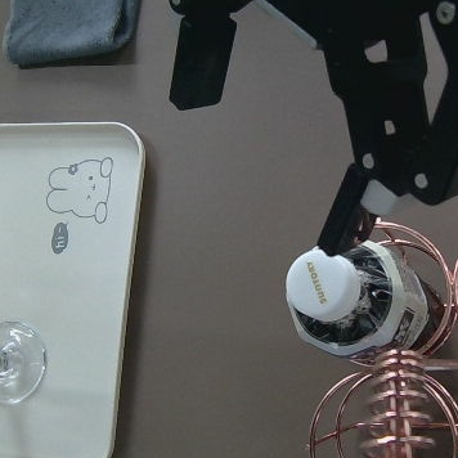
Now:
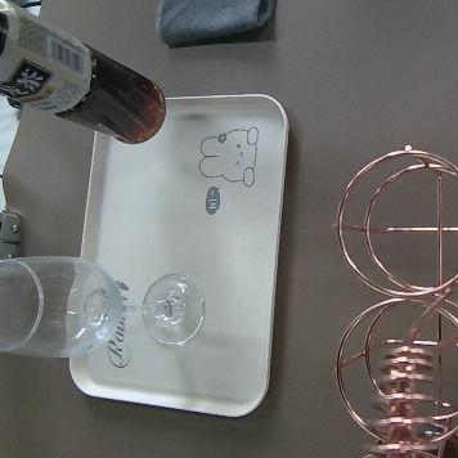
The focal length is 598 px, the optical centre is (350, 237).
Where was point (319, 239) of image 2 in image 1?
[176, 282]
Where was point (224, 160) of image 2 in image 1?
[74, 193]
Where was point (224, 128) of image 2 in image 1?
[75, 158]
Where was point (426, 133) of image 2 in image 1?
[292, 167]
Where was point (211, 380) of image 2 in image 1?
[50, 442]
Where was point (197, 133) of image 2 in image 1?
[46, 163]
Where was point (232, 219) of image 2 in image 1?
[80, 259]
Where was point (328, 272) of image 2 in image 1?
[185, 318]
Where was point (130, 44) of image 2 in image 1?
out of view
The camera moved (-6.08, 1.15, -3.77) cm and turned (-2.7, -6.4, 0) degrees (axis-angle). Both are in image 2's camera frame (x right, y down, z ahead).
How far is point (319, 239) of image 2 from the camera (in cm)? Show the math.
Match in image 1: (176, 282)
Lens distortion: small
Corrected for the turn = (176, 282) rotated by (2.7, 6.4, 0) degrees = (247, 253)
Shift in x = 247 - 319 = -72 px
Pixels from centre = 247 - 350 = -103 px
Depth = (focal length * move right - pixels from centre * move ahead) / shift = (598 * (-6.08) - (-103) * (-3.77)) / (-72) = (-3635.84 - 388.31) / (-72) = -4024.15 / (-72) = 55.9 cm
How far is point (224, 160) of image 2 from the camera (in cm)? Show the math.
Match in image 1: (74, 193)
Lens distortion: small
Corrected for the turn = (74, 193) rotated by (2.7, 6.4, 0) degrees = (150, 167)
Shift in x = 150 - 224 = -74 px
Pixels from centre = 150 - 350 = -200 px
Depth = (focal length * move right - pixels from centre * move ahead) / shift = (598 * (-6.08) - (-200) * (-3.77)) / (-74) = (-3635.84 - 754) / (-74) = -4389.84 / (-74) = 59.3 cm
